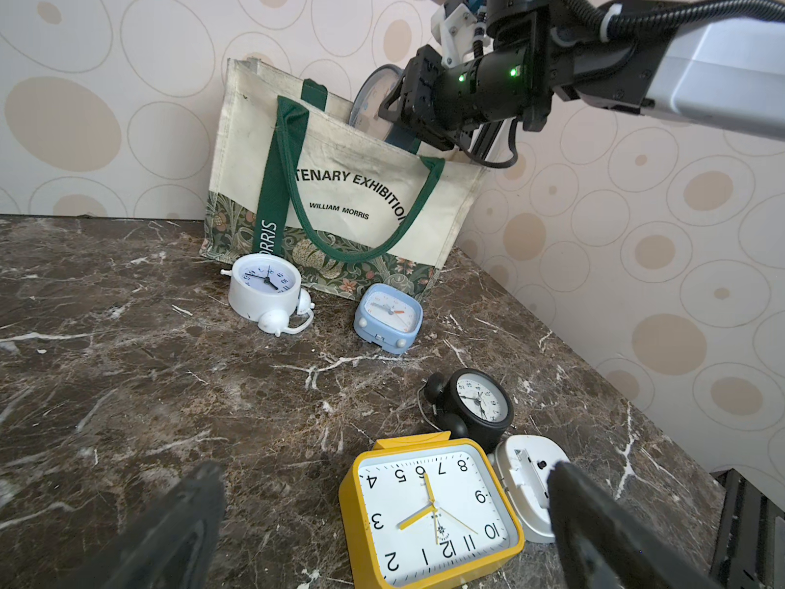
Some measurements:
### Of the right or left border of the picture, which does the white round alarm clock near (267, 293) sit nearer to?
Left

### Suppose I rotate this shot 90° clockwise to make it portrait. Will the white round alarm clock near (267, 293) sit higher or lower in the frame than the light blue alarm clock near (387, 317)?
Higher

